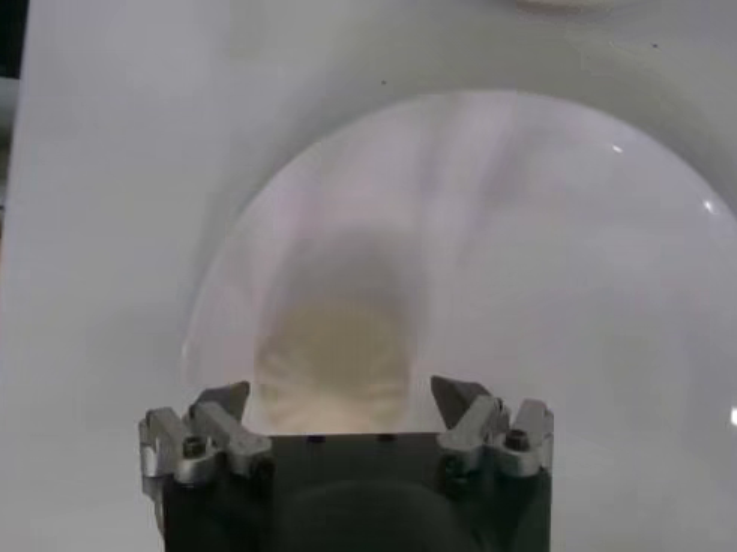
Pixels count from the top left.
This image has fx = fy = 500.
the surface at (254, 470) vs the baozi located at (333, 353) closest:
the surface at (254, 470)
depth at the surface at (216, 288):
10in
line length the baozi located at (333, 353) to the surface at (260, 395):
2in
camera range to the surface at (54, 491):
10in
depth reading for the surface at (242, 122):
11in
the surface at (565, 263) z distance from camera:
11in
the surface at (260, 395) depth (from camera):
11in
